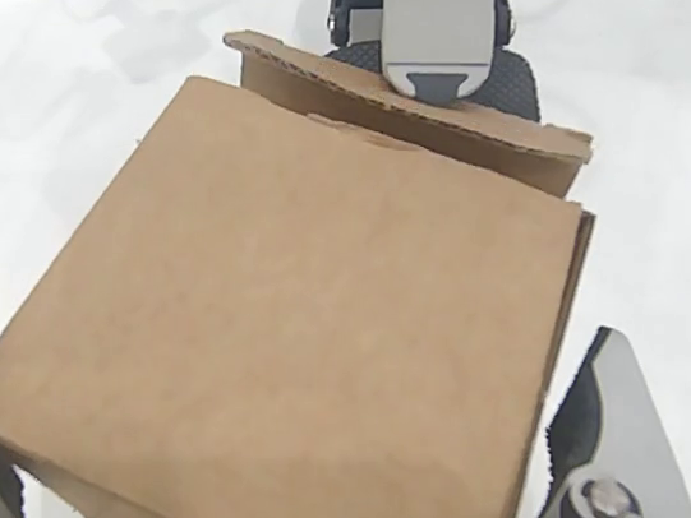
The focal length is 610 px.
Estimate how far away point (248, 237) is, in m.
0.107
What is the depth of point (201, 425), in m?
0.093
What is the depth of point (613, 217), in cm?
21.1
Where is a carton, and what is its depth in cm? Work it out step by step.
Location: (318, 310)
Edges: (52, 262), (542, 412)
Apparent size = sqrt((542 - 52)^2 + (412 - 262)^2) = 512 px
Real size ≈ 8.4 cm
Depth = focal length * real size / apparent size = 610 * 8.4 / 512 = 10.0 cm
